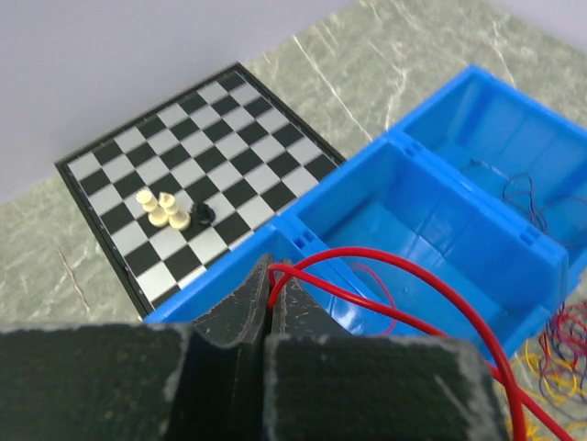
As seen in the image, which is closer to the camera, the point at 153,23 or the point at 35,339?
the point at 35,339

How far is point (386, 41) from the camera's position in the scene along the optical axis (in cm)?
62.1

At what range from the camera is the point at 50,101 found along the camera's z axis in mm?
455

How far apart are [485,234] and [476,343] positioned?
0.403ft

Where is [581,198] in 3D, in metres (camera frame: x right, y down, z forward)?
(0.335, -0.028, 0.410)

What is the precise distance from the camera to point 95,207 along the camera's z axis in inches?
18.36

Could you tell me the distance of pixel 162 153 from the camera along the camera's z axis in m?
0.501

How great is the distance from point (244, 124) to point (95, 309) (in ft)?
1.018

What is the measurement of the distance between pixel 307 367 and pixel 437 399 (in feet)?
0.038

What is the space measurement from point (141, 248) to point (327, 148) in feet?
0.897

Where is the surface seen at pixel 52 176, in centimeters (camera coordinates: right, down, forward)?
(-34.9, -6.7, 51.8)

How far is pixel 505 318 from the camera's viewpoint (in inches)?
15.21

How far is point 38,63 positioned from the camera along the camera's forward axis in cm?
42.0

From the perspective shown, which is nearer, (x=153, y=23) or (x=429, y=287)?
(x=429, y=287)

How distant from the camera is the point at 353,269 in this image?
429 millimetres

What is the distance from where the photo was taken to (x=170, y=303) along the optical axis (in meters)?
0.308

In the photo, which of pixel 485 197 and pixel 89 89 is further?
pixel 89 89

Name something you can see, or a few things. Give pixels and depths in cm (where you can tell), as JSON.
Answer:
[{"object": "blue bin", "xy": [431, 211], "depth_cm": 39.5}, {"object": "red cable", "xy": [405, 266]}, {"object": "chessboard", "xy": [197, 175], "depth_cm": 48.1}]
